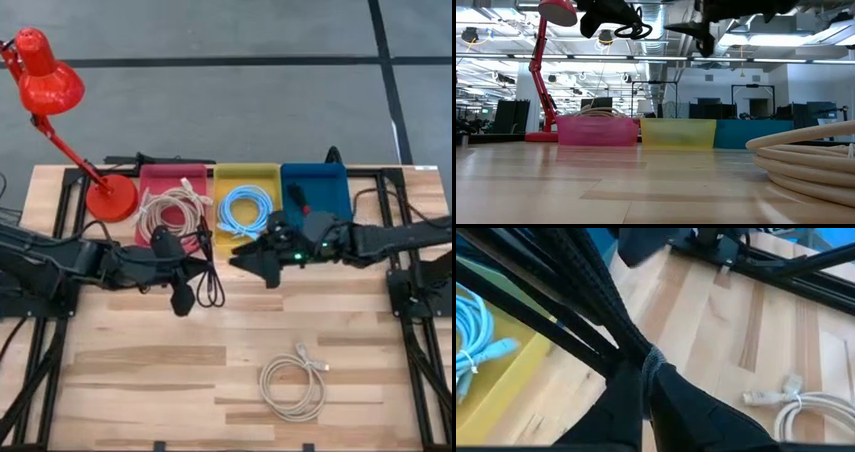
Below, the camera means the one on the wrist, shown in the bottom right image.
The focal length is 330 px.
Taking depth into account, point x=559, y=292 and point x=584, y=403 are 28 cm apart.
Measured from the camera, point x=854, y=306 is 59 cm away.
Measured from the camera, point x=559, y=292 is 10 cm away.
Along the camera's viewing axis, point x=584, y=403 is 36 cm out.
